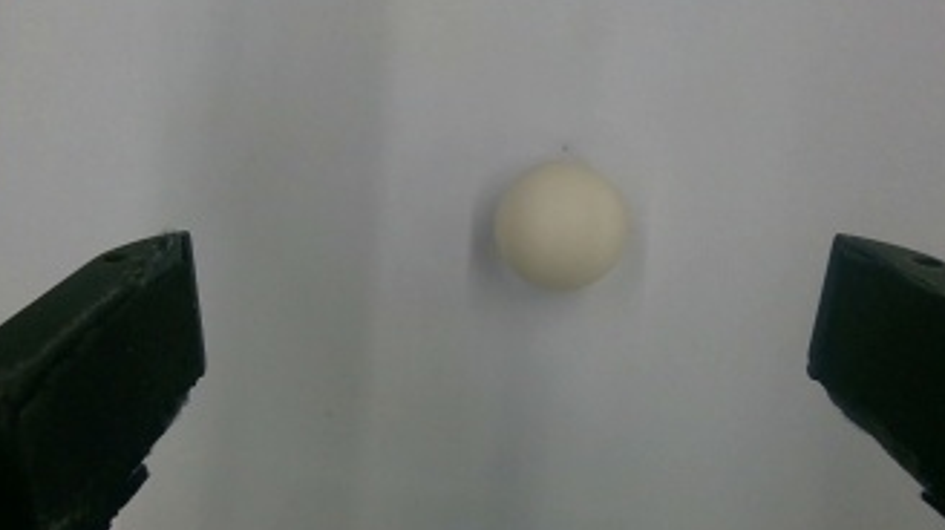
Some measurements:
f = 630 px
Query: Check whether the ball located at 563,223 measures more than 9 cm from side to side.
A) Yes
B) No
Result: B
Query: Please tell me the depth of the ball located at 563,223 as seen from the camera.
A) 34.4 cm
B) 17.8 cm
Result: B
